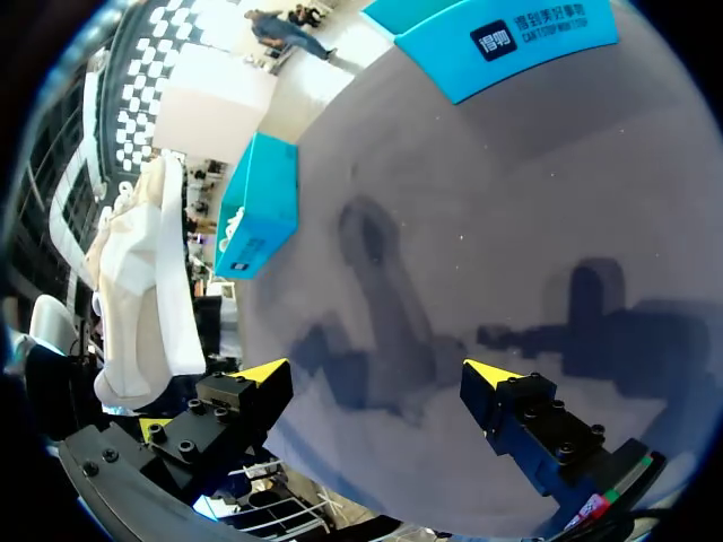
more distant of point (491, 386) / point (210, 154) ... Point (210, 154).
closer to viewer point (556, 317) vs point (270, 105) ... Point (556, 317).
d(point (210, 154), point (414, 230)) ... 642.5 cm.
